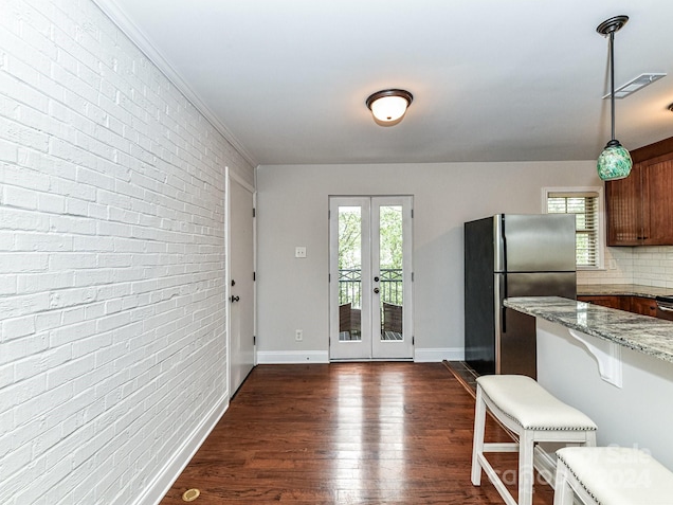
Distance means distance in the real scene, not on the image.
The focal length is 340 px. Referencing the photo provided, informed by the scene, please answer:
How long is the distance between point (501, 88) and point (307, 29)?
1337mm

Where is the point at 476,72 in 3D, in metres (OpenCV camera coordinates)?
(0.82, -1.05, 1.96)

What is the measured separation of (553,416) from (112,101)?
229 centimetres

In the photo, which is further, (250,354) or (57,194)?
(250,354)

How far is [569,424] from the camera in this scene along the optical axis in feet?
4.50

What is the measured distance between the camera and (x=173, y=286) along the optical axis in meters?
1.96

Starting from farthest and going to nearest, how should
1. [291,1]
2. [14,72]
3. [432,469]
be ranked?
[432,469], [291,1], [14,72]

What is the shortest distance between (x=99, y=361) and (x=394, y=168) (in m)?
3.44

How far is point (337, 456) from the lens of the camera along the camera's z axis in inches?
86.1

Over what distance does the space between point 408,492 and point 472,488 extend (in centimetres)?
36

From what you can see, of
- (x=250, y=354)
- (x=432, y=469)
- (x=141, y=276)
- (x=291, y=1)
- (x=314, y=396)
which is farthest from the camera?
(x=250, y=354)

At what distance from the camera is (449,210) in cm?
402

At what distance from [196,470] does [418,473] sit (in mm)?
1344

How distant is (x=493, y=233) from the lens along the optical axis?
3162 millimetres

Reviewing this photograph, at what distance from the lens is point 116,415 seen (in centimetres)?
147

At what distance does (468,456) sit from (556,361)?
2.81 feet

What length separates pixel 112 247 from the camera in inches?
57.0

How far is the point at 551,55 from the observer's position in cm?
180

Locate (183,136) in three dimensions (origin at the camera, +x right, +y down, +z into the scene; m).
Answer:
(-0.97, -0.74, 2.13)

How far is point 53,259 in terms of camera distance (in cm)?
115

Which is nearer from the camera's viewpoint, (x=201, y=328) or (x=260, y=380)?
(x=201, y=328)

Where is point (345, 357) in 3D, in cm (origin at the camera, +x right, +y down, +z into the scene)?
(11, 126, 405)

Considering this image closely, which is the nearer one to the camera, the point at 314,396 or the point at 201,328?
the point at 201,328
